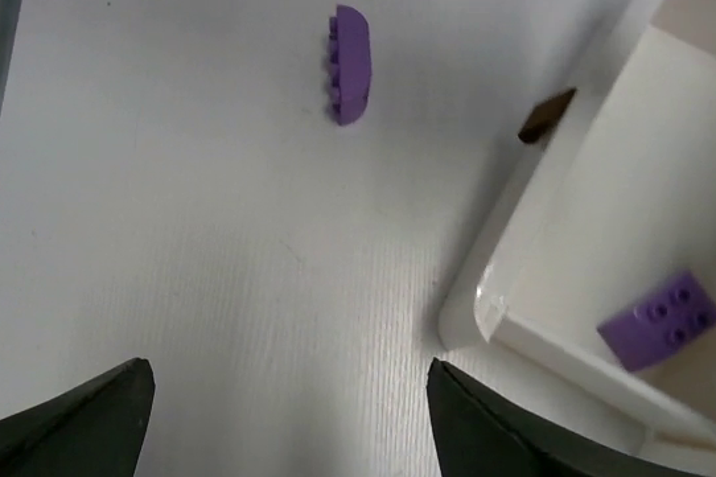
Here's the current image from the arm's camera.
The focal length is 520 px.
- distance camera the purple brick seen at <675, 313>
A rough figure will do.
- 284 mm
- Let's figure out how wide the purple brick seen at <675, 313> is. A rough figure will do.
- 33 mm
